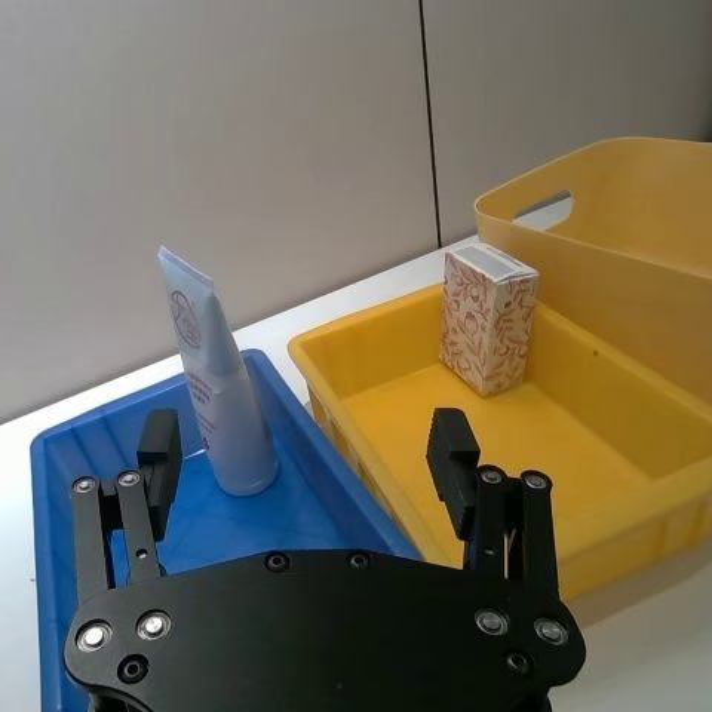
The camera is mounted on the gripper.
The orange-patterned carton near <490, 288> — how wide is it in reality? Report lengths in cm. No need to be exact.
The orange-patterned carton near <490, 288>: about 6 centimeters.
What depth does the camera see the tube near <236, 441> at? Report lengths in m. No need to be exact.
That's 0.34 meters.
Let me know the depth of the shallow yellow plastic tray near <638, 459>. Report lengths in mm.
I'd estimate 344 millimeters.
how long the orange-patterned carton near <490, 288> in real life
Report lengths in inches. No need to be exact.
I'd guess 4 inches.
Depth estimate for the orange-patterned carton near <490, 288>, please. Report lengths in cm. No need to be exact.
Looks like 37 centimeters.
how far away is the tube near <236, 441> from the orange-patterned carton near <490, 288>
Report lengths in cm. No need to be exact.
It comes to 18 centimeters.
